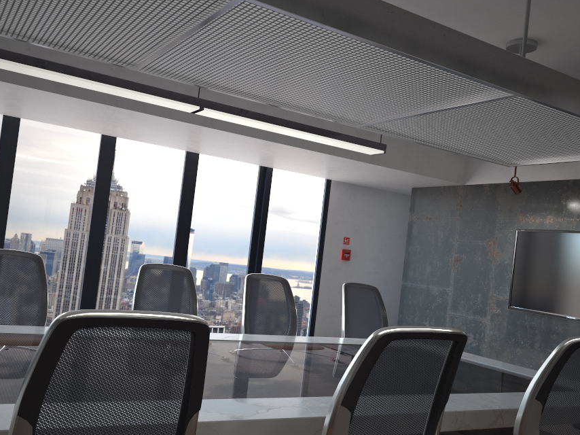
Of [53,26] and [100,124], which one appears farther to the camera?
[100,124]

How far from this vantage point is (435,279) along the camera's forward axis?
27.5 ft

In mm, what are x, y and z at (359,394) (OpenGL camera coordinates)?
(217, -551, -1874)

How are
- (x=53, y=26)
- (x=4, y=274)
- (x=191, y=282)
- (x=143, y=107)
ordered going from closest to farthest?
(x=53, y=26)
(x=4, y=274)
(x=191, y=282)
(x=143, y=107)

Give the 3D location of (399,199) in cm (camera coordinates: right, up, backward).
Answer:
(181, 29, -1002)

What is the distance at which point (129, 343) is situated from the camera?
149 cm

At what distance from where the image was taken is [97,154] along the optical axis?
7.50 m

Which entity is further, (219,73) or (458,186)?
(458,186)

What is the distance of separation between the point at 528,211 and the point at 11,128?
20.2 feet

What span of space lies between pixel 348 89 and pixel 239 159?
15.5 ft

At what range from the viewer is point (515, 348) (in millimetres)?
7162

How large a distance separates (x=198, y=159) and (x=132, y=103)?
2487mm

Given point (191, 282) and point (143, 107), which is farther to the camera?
point (143, 107)

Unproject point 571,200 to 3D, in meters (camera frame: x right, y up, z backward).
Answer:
(3.12, 0.19, -6.82)

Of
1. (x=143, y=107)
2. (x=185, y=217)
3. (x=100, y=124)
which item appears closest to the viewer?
(x=143, y=107)

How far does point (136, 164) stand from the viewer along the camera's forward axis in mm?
7767

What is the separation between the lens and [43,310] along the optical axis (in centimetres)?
374

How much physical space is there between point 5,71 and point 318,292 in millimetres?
5524

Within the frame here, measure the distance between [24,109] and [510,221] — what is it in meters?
5.75

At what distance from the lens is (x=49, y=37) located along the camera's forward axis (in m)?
3.11

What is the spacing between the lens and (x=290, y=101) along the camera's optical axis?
3.88m

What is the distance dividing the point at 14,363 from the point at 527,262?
599 centimetres

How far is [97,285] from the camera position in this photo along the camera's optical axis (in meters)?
7.49
